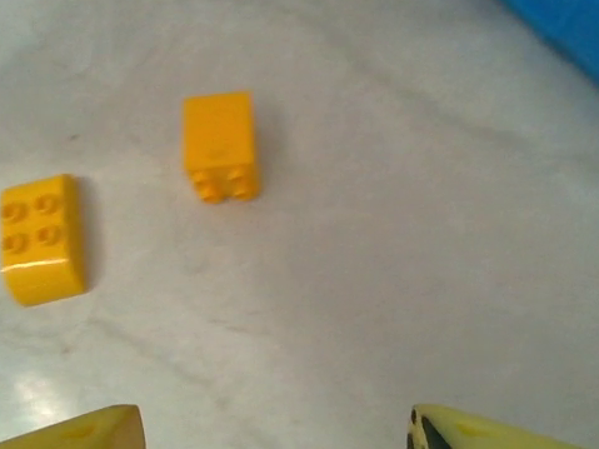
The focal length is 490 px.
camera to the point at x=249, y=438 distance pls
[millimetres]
200 millimetres, roughly.
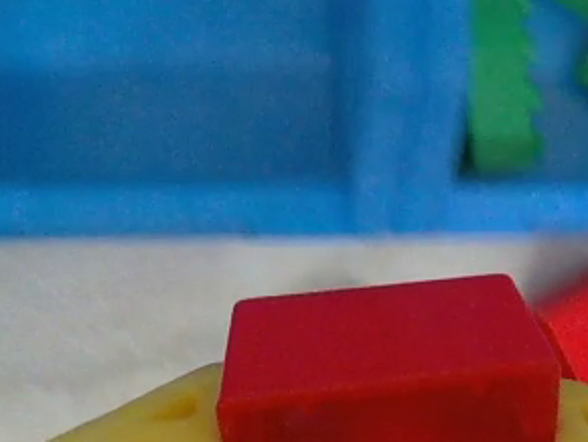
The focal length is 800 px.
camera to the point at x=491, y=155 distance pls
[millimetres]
248 millimetres, roughly.
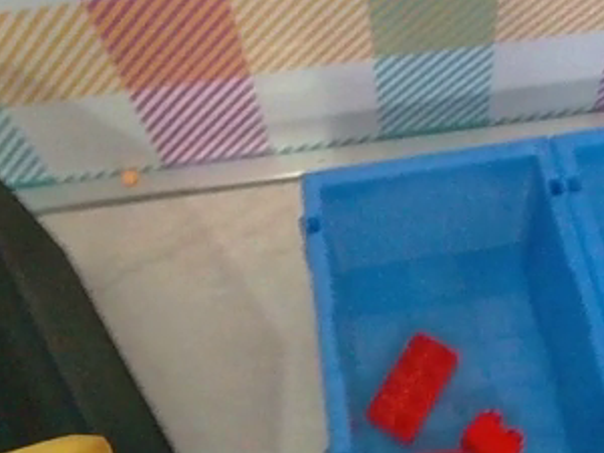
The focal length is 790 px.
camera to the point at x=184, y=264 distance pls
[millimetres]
586 millimetres, roughly.
